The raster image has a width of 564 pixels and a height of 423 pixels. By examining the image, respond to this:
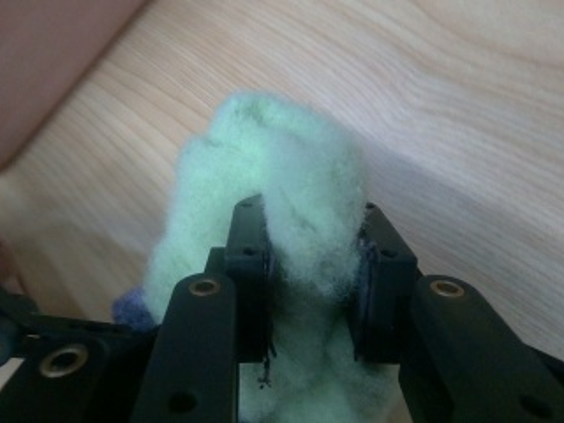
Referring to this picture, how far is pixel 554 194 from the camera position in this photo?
0.12 m

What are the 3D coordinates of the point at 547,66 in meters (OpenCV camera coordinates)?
(0.091, -0.050, 0.135)

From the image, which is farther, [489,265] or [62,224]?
[62,224]

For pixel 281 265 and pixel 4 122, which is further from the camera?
pixel 4 122

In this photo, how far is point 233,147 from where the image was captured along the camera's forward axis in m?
0.09

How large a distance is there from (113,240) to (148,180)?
31mm

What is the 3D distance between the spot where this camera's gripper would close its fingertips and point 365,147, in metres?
0.05

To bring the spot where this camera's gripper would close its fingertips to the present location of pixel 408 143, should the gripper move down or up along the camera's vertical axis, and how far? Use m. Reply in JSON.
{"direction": "up", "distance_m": 0.031}

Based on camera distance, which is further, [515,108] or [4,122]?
[4,122]

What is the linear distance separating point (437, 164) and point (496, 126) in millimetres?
23

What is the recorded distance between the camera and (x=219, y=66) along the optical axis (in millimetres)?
181

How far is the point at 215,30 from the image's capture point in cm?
18.9

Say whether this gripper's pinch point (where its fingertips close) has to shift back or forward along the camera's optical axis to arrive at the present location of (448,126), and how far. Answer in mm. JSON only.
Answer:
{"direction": "forward", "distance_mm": 26}

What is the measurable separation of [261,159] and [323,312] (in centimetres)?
3.7

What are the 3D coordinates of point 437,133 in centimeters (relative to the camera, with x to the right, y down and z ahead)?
(5.5, -2.8, 13.9)

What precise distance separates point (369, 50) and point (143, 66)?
11.6cm

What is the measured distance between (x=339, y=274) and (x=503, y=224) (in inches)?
2.78

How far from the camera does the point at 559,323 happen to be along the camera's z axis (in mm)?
111

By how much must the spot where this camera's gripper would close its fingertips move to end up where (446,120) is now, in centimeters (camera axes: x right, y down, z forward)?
(5.5, -3.9, 2.6)

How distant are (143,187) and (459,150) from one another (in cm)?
13.0

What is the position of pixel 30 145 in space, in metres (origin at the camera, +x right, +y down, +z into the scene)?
(-0.140, -0.037, 0.206)

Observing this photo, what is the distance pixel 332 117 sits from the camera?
154mm

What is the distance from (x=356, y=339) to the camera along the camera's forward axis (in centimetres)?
8.0

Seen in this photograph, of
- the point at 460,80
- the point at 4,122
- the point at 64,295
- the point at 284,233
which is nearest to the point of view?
the point at 284,233

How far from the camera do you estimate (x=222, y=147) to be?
89 millimetres

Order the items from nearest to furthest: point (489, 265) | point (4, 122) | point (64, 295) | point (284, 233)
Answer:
point (284, 233)
point (489, 265)
point (64, 295)
point (4, 122)

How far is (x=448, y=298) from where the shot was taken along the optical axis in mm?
69
